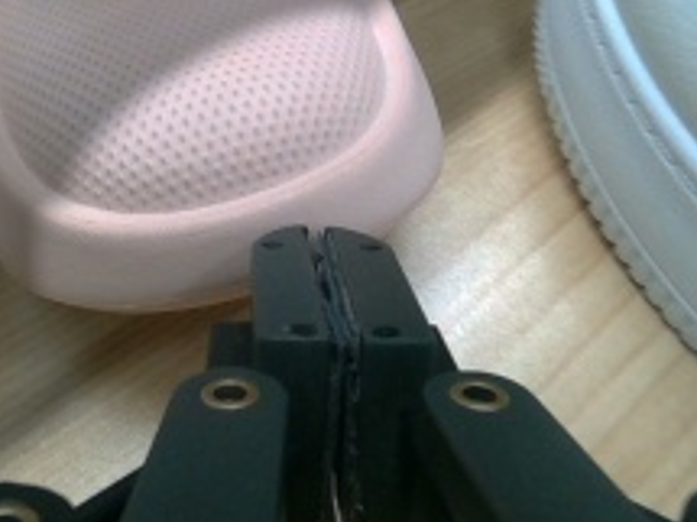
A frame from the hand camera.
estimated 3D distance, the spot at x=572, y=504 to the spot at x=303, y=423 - 3.1 centimetres
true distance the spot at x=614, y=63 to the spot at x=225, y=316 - 9.2 centimetres
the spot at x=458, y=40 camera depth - 18.9 centimetres
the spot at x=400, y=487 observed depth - 8.1 centimetres
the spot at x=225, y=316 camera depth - 13.9 centimetres
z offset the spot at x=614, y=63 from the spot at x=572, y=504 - 8.7 centimetres
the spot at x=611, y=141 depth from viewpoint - 14.8 centimetres
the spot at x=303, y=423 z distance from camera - 7.9 centimetres
